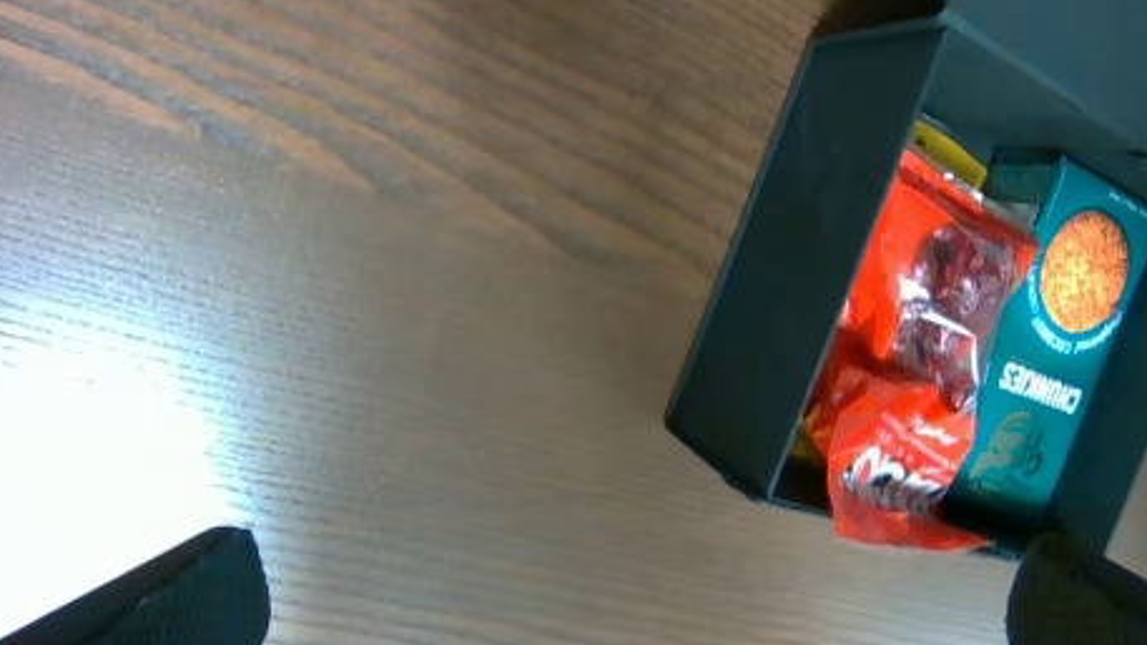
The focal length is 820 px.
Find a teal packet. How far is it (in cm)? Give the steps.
Pixel: (1095, 224)
Opposite edges: (955, 500), (1086, 172)
Size in the image = sqrt((1086 - 955)^2 + (500 - 172)^2) = 353 px
Real size ≈ 16.1 cm
Distance = focal length * real size / size in the image = 820 * 16.1 / 353 = 37.4 cm
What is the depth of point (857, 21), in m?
0.363
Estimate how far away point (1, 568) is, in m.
0.277
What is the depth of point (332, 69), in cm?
28.7
